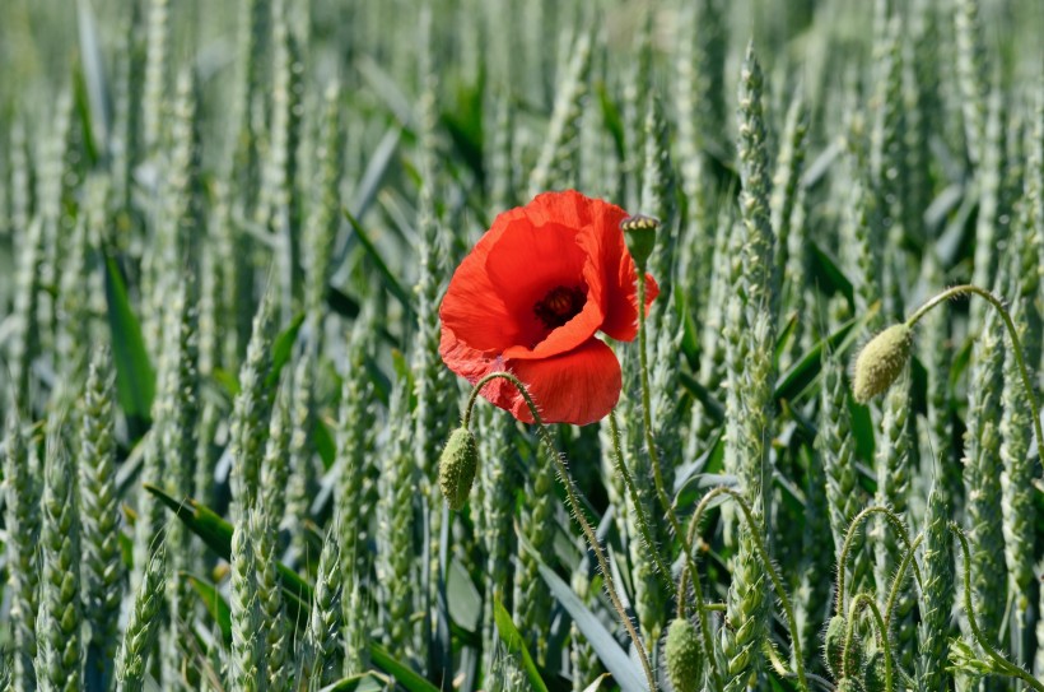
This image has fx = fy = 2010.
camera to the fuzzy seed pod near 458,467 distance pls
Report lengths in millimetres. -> It's roughly 494 millimetres from the lens.
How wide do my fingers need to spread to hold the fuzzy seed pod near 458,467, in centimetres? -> Around 0.9 centimetres across.
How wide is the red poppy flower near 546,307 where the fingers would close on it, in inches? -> Just about 2.4 inches.
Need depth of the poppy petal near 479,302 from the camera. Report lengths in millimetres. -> It's about 526 millimetres away.
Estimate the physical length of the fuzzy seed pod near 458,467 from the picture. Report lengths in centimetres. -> I'd say 2.1 centimetres.
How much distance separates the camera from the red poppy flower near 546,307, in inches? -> About 21.4 inches.
